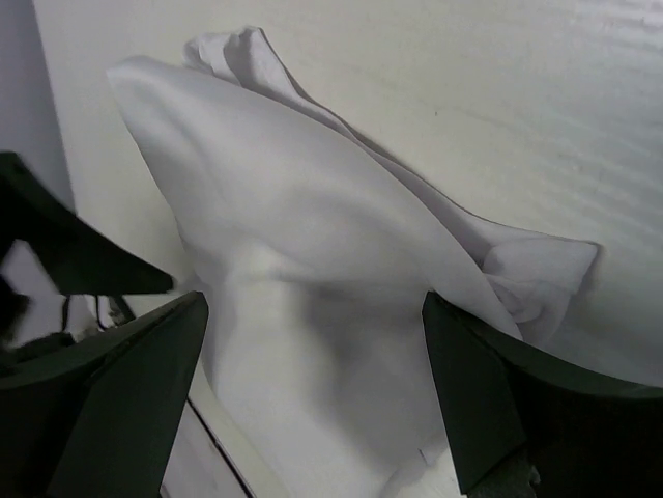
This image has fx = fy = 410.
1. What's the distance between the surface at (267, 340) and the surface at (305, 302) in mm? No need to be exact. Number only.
32
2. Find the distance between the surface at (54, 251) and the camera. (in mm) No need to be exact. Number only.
246
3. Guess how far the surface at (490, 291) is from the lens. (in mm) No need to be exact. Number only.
122
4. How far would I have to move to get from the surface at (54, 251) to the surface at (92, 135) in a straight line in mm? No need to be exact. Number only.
265
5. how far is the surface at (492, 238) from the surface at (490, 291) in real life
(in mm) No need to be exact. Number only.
20
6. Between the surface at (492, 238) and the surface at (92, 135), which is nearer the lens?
surface at (492, 238)
